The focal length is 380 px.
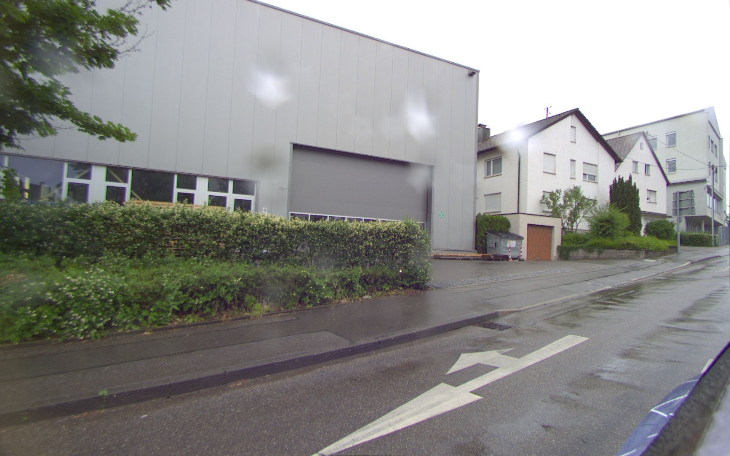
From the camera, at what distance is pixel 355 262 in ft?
27.2

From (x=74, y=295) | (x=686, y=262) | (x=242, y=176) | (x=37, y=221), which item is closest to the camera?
(x=74, y=295)

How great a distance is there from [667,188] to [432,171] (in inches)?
1445

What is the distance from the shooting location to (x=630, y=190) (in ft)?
91.9

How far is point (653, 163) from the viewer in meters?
41.0

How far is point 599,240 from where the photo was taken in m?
22.3

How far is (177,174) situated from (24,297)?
11725mm

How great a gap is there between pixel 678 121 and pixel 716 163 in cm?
719

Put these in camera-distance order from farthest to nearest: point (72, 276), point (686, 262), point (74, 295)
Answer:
point (686, 262) > point (72, 276) > point (74, 295)

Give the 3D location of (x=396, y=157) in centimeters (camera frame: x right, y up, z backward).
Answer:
(192, 335, -1994)

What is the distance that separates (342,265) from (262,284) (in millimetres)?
2034

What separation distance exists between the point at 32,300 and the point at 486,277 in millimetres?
10271

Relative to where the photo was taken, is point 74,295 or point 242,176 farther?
point 242,176

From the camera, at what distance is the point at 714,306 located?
25.4 feet

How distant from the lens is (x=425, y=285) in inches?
352

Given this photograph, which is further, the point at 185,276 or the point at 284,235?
the point at 284,235

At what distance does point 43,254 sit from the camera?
6.13 m

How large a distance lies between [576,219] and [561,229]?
2003mm

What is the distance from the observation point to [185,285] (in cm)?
577

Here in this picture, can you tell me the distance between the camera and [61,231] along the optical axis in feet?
21.2

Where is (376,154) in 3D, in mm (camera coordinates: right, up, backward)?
(848, 3449, -19412)

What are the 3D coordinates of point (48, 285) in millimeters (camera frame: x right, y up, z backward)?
(-4015, -770, -4868)

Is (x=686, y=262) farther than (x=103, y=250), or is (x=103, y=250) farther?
(x=686, y=262)
